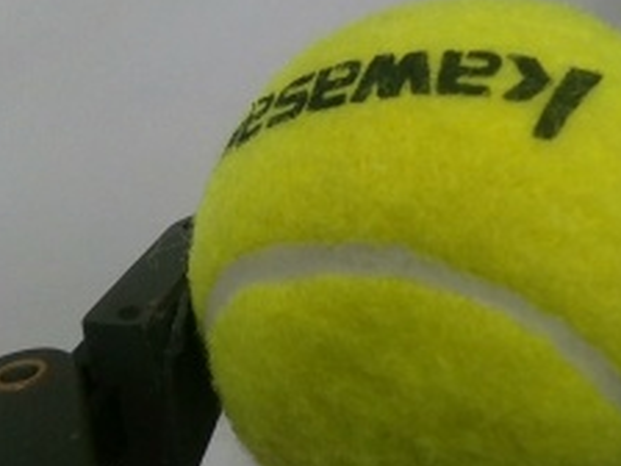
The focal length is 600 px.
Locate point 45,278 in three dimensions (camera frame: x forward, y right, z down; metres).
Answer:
(0.177, -0.073, 0.013)

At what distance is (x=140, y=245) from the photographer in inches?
7.22

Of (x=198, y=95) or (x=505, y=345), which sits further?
(x=198, y=95)

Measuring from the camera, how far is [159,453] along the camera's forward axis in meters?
0.078

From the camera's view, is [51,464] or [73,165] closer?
[51,464]

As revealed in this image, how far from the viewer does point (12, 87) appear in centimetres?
19.8

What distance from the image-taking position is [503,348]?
0.049 m

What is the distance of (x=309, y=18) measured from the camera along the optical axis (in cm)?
22.1

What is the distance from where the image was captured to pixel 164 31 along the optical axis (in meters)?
0.212

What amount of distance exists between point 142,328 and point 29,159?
13.7cm

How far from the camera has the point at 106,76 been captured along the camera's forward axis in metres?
0.203

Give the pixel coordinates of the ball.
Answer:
[475, 275]

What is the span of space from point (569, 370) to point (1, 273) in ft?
0.548

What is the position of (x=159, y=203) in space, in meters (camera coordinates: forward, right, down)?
(0.189, -0.045, -0.009)

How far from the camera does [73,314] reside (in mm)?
174

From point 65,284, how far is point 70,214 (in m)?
0.021

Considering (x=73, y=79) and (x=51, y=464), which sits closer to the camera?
(x=51, y=464)
